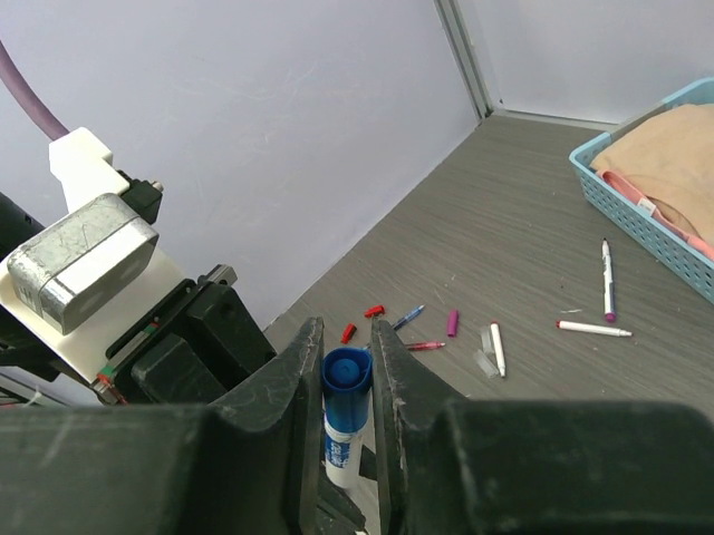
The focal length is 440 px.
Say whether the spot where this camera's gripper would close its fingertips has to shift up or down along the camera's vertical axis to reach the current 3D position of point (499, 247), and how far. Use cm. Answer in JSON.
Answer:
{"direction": "up", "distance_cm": 5.7}

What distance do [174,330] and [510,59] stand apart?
2.822 feet

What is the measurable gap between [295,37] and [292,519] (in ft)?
2.584

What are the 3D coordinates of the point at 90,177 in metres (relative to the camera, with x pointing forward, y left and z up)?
(0.163, 0.098, 0.036)

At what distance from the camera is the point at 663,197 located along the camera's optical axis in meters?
0.513

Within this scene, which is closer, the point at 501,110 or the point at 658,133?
the point at 658,133

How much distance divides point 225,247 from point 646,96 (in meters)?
0.737

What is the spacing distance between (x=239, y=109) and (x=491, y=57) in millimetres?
508

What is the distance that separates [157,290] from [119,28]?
588 millimetres

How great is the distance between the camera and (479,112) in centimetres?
97.6

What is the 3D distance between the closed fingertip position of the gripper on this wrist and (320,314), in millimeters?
654

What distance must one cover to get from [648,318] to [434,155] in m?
0.581

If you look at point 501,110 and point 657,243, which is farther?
point 501,110

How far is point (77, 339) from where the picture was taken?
17.0cm

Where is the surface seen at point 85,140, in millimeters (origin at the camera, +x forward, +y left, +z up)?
(166, 102, 50)

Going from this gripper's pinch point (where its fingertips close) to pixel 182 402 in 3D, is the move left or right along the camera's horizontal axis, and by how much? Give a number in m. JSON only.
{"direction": "left", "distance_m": 0.066}

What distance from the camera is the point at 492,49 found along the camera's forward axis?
0.844m

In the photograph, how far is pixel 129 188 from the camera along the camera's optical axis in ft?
0.542

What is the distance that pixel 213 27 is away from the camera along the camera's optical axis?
2.166 ft

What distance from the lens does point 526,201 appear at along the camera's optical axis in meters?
0.722

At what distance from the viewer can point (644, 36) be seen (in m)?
0.609

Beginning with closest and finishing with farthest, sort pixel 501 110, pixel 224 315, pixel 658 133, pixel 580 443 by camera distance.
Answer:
pixel 580 443, pixel 224 315, pixel 658 133, pixel 501 110

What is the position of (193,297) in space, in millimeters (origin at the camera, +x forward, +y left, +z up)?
(196, 71, -11)

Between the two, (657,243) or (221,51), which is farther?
(221,51)

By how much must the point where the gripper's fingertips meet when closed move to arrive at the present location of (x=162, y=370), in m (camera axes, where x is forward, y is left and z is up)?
(0.023, 0.072, -0.021)

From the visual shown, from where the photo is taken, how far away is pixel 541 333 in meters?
0.563

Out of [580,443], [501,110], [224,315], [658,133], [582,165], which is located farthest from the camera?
[501,110]
